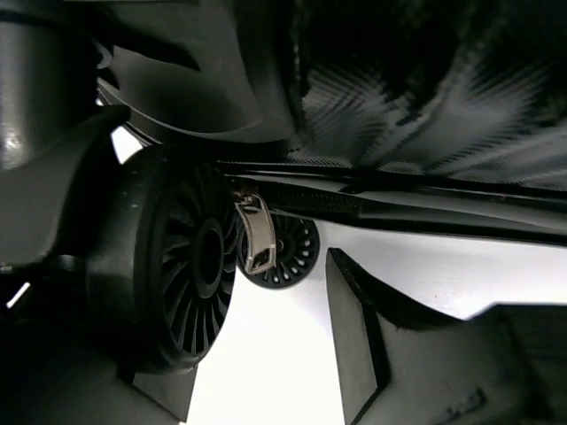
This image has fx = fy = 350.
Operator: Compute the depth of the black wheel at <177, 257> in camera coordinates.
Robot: 3.1 inches
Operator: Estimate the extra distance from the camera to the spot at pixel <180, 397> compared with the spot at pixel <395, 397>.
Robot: 1.4 inches
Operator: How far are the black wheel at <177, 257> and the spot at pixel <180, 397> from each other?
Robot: 1.8 inches
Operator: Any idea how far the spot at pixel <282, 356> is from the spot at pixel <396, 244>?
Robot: 4.4 inches
